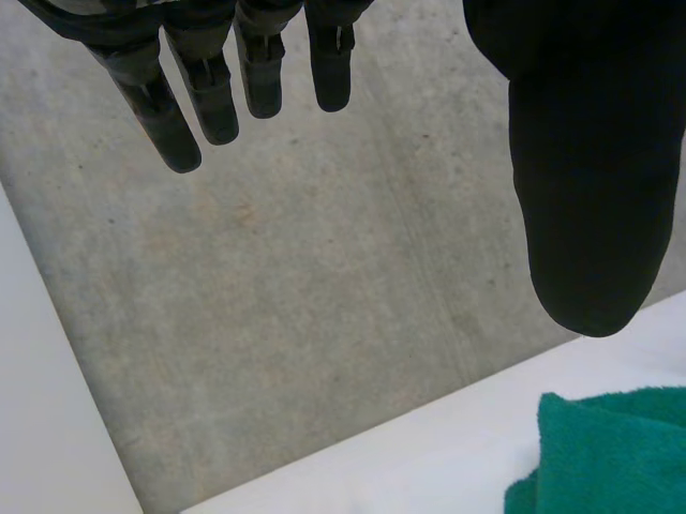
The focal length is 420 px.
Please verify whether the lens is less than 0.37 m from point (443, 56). no
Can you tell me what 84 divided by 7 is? 12
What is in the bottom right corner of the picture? A green cloth
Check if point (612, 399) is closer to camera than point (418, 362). yes
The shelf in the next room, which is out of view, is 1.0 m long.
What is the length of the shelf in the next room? The shelf in the next room is 1.0 m long.
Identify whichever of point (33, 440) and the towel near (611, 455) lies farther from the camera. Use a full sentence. Of point (33, 440) and the towel near (611, 455), the one sitting further away is point (33, 440).
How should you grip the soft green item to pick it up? Pinch a raised fold of the fabric between your fingers and thumb, then lift it gently.
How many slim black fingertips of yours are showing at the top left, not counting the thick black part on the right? There are four slim black fingertips at the top left.
